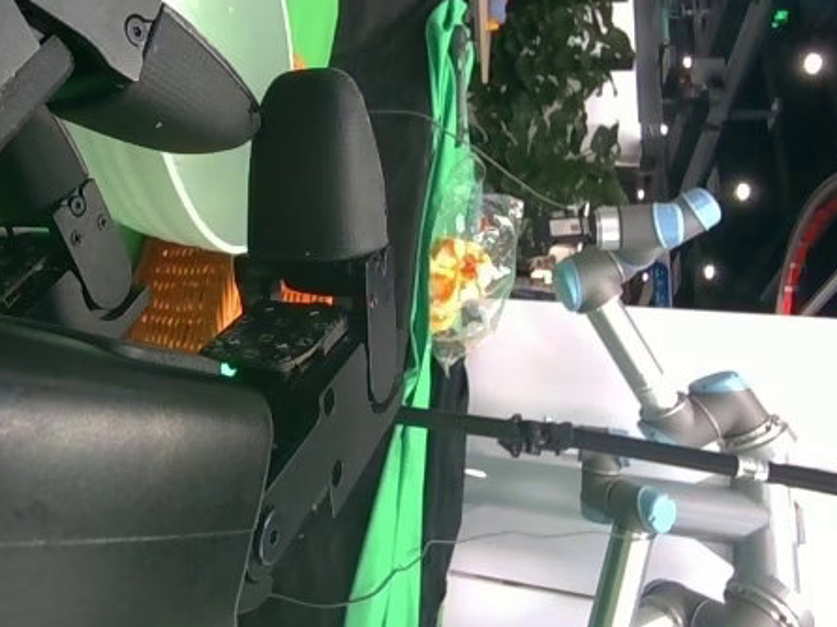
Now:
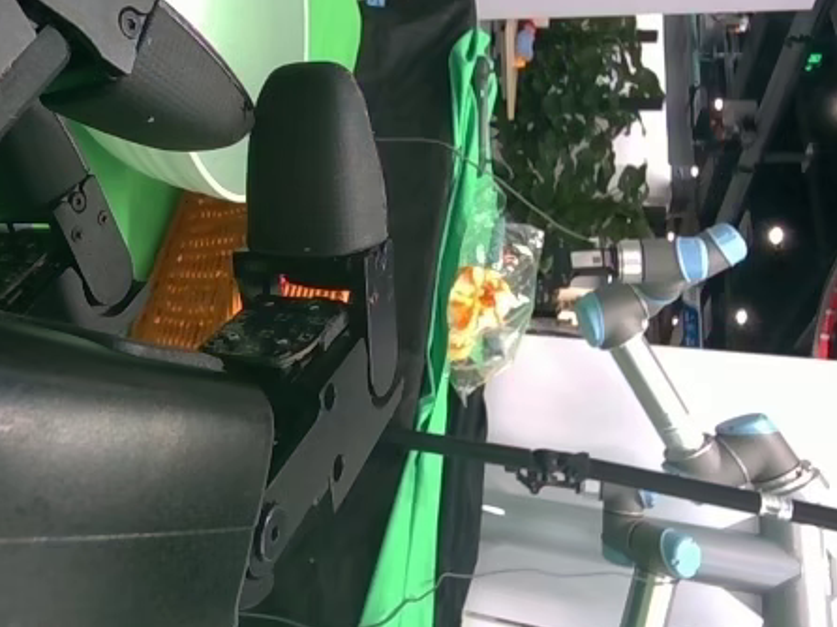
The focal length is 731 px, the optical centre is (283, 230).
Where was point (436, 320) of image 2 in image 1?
[418, 293]
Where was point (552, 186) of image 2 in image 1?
[526, 149]
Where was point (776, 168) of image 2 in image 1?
[742, 124]
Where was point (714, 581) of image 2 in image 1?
[687, 533]
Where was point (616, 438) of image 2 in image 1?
[592, 396]
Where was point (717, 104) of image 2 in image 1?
[686, 62]
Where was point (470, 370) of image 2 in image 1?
[452, 342]
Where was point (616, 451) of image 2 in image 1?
[593, 411]
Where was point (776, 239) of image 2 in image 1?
[742, 195]
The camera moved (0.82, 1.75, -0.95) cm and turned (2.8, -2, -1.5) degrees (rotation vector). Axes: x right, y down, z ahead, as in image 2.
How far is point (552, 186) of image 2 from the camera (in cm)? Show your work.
In image 1: (526, 149)
Lens distortion: small
Without the rotation = (526, 149) rotated by (-2.8, 2, 1.5) degrees = (555, 191)
Disparity in y = 191 - 186 = 5 px, too small to triangulate
Estimated depth: about 390.7 cm
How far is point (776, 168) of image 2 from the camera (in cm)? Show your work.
In image 1: (742, 124)
Lens distortion: small
Without the rotation = (742, 124) rotated by (-2.8, 2, 1.5) degrees = (778, 171)
Disparity in y = 171 - 168 = 3 px, too small to triangulate
Estimated depth: about 476.4 cm
